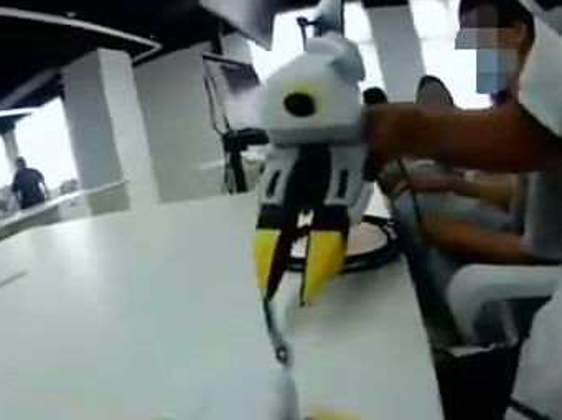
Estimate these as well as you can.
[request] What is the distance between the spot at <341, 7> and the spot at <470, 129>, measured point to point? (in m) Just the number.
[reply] 1.32
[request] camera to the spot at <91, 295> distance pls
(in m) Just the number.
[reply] 0.33
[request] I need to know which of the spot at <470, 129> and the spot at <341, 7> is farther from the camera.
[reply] spot at <341, 7>
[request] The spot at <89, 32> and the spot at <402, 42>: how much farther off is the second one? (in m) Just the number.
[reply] 0.60
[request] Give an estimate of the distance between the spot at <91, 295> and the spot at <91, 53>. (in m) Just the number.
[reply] 4.73
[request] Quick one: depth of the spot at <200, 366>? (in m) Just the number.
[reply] 0.19
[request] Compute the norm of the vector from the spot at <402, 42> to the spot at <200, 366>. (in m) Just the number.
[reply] 4.82
